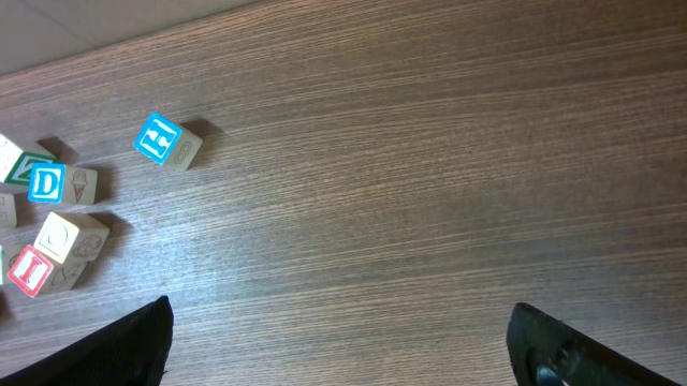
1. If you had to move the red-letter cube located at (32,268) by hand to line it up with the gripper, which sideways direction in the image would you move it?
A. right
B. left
A
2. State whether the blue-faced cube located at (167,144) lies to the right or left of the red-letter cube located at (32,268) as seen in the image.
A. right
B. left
A
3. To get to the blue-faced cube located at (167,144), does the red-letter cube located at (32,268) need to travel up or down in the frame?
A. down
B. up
B
